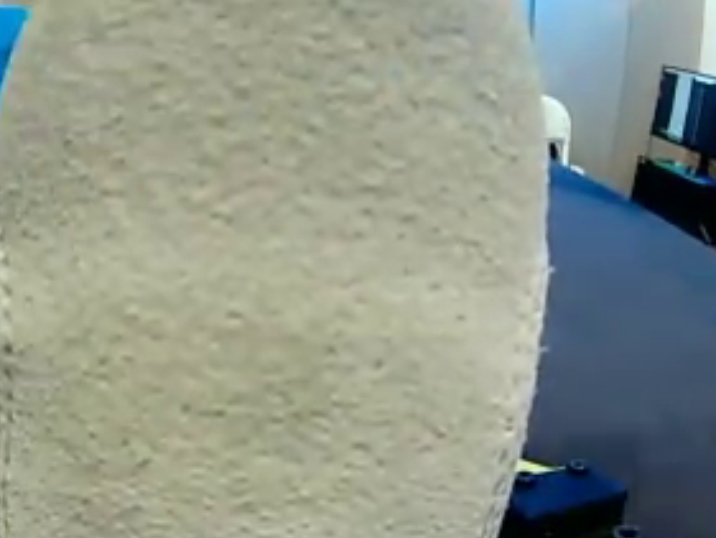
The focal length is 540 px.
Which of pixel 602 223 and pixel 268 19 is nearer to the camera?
pixel 268 19

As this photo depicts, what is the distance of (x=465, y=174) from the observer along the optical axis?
0.166 feet

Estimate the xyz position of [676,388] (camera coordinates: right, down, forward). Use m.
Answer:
(0.140, 0.052, 0.200)

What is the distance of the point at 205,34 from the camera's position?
0.141ft

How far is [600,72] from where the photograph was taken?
2237 mm

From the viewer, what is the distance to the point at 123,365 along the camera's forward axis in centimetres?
4.5

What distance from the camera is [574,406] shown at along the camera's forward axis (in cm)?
18.4

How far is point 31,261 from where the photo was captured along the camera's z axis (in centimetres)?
4.4

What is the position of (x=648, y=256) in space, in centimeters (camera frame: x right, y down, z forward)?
(21.2, -0.6, 34.9)

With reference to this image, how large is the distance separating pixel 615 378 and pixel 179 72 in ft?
0.70

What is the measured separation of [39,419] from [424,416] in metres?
0.04

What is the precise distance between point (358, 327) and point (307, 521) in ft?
0.07

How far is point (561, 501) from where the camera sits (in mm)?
76

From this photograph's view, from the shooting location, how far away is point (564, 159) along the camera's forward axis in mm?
1662

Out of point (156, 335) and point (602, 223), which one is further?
point (602, 223)

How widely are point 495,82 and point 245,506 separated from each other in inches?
1.87

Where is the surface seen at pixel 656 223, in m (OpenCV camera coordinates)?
(0.275, -0.036, 0.436)

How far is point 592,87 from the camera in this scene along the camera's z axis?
2261 mm

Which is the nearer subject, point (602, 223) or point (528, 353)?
point (528, 353)

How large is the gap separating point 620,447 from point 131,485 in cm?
17.0
